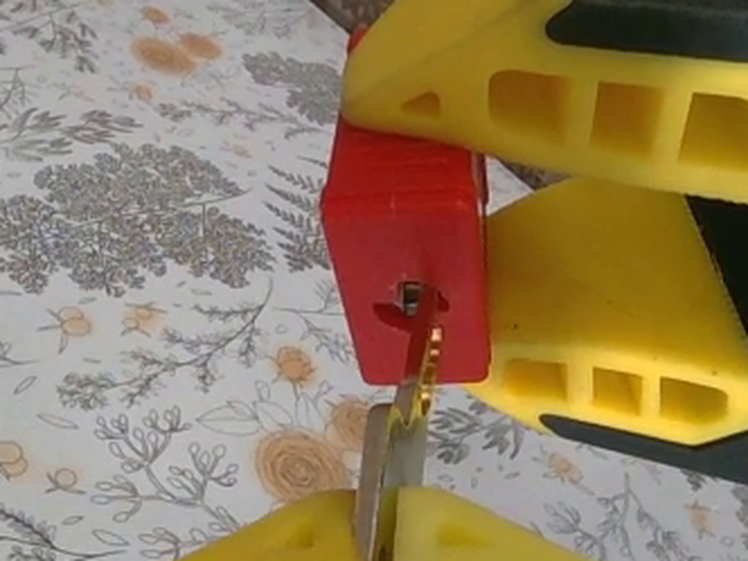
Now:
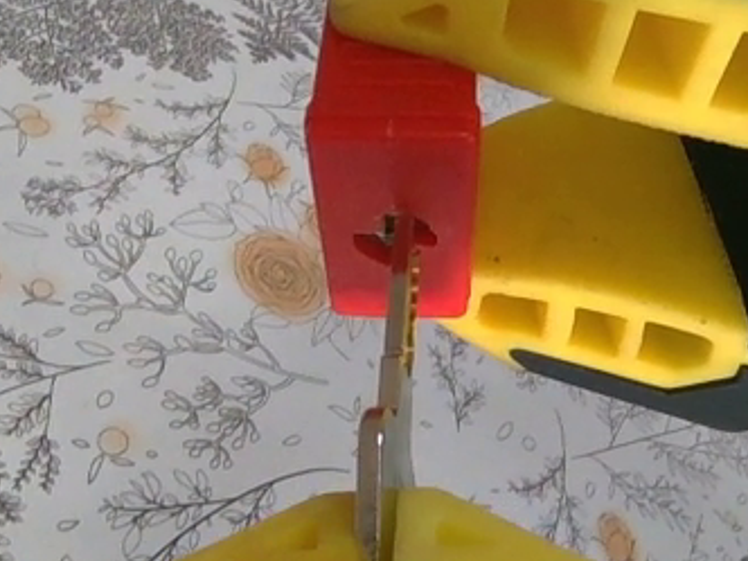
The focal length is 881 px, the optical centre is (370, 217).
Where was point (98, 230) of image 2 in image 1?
[125, 424]
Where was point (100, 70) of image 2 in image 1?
[143, 277]
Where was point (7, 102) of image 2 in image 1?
[55, 305]
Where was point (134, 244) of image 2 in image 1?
[159, 438]
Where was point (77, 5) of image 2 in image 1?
[129, 220]
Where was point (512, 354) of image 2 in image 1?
moved
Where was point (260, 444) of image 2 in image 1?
out of view
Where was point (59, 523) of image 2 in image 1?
out of view
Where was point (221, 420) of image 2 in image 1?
out of view
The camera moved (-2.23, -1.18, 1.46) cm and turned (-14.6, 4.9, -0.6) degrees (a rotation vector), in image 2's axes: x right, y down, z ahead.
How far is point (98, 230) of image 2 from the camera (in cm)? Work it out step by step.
In image 1: (125, 424)
Lens distortion: small
Corrected for the turn = (125, 424) rotated by (14.6, -4.9, 0.6) degrees = (48, 195)
Disparity in x = 48 - 98 = -50 px
Pixels from centre = 48 - 370 = -322 px
Depth = (focal length * move right - pixels from centre * move ahead) / disparity = (881 * (-2.23) - (-322) * 1.46) / (-50) = (-1964.63 - (-470.12)) / (-50) = -1494.51 / (-50) = 29.9 cm
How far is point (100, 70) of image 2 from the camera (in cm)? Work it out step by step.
In image 1: (143, 277)
Lens distortion: small
Corrected for the turn = (143, 277) rotated by (14.6, -4.9, 0.6) degrees = (56, 46)
Disparity in x = 56 - 100 = -44 px
Pixels from centre = 56 - 370 = -314 px
Depth = (focal length * move right - pixels from centre * move ahead) / disparity = (881 * (-2.23) - (-314) * 1.46) / (-44) = (-1964.63 - (-458.44)) / (-44) = -1506.19 / (-44) = 34.2 cm
